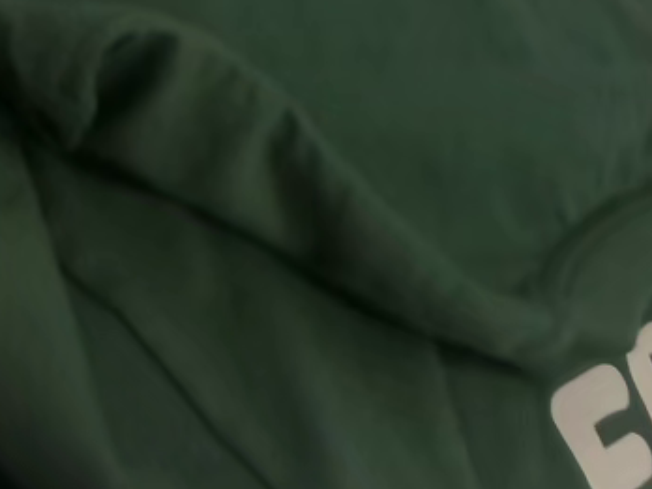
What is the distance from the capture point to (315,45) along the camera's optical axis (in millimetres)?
302

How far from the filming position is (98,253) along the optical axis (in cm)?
23.8

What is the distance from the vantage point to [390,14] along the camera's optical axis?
0.324 m

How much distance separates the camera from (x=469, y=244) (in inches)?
12.02

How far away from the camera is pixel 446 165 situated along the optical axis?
0.311 metres

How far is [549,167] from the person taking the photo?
334 millimetres

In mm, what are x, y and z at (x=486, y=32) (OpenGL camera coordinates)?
(46, 62, -345)

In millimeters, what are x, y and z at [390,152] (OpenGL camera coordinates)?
(17, 24, -302)

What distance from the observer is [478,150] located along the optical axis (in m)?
0.320

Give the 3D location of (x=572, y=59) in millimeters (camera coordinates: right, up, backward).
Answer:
(75, 57, -365)

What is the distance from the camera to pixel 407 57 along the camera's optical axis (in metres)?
0.321

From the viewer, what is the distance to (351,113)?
30.0cm

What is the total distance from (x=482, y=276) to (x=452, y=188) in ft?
0.083
